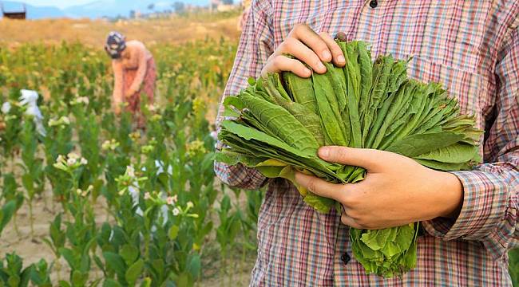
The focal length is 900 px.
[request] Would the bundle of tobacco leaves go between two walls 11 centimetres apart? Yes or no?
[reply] no
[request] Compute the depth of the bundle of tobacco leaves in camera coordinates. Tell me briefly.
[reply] About 115.0 centimetres.
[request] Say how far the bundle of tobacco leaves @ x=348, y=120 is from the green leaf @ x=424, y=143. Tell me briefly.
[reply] About 10.0 centimetres, straight-line.
